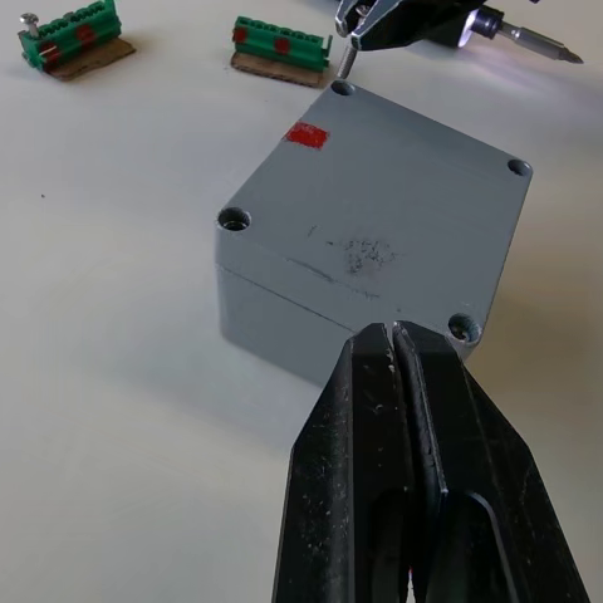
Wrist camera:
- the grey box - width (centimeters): 7
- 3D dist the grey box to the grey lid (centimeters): 5
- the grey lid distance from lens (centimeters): 14
